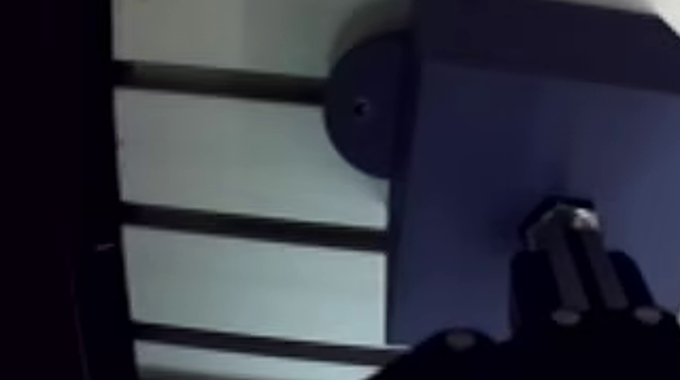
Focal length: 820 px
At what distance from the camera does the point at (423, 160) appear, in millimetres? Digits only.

177

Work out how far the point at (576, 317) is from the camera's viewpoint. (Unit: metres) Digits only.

0.133

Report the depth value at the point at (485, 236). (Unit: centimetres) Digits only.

18.4

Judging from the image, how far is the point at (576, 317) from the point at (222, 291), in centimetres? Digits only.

17.2

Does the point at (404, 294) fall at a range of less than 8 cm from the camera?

no

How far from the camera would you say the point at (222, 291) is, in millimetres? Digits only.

284

